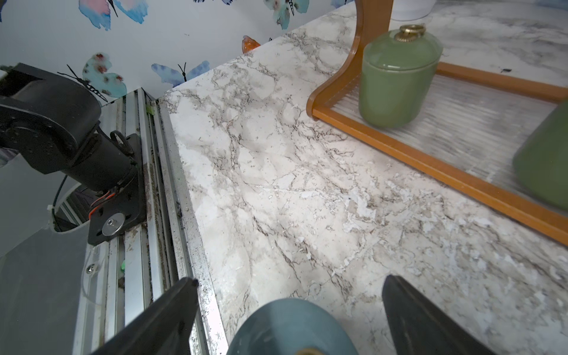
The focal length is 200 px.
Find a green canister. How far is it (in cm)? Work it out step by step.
Position in the image: (401, 57)
Endpoints: (362, 63), (429, 86)
Span in the image = sqrt((429 - 362)**2 + (86 - 63)**2) = 71 px
Real span ~ 7.2 cm
Depth = focal length * real span / span in the image = 200 * 7.2 / 71 = 20.3 cm
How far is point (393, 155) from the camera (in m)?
0.224
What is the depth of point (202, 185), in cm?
27.9
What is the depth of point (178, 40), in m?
0.483
